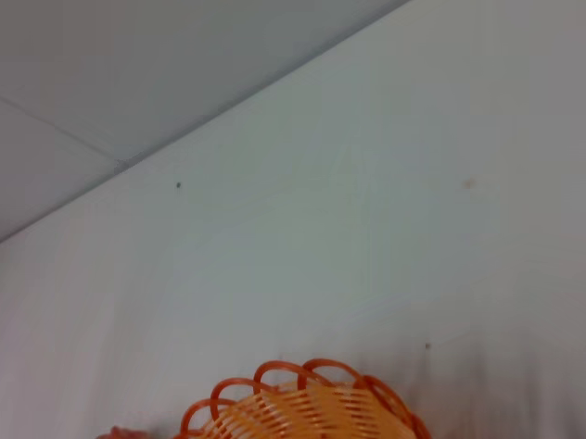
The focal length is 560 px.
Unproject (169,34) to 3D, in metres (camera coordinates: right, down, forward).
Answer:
(-0.090, -0.135, 0.414)

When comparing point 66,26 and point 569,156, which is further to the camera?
point 66,26

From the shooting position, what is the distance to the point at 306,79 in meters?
0.407

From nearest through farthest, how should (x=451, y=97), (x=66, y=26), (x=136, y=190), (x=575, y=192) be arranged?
(x=575, y=192)
(x=451, y=97)
(x=66, y=26)
(x=136, y=190)

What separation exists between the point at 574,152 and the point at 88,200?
20.27 inches

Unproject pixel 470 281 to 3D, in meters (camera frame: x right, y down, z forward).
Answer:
(0.077, 0.027, 0.244)

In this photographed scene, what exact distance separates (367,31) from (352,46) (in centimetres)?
1.4

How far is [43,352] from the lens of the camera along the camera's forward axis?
0.539 m

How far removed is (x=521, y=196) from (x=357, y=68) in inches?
6.40

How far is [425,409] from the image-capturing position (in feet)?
0.769

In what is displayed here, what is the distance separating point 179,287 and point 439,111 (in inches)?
8.81

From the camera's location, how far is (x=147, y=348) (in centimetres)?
40.8

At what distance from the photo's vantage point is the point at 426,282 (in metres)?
0.259

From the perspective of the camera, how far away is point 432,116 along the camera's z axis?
11.84 inches

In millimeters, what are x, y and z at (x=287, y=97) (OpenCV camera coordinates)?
(-4, -90, 414)

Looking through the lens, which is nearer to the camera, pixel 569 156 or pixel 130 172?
pixel 569 156

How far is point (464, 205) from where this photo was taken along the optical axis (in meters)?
0.262

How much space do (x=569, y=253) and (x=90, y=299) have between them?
0.415m

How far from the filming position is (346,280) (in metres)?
0.296

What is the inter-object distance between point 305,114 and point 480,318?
0.204m

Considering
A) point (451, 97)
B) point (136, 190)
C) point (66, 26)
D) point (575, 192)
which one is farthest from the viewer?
point (136, 190)

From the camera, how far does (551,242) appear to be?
226mm

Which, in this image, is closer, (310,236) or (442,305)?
(442,305)
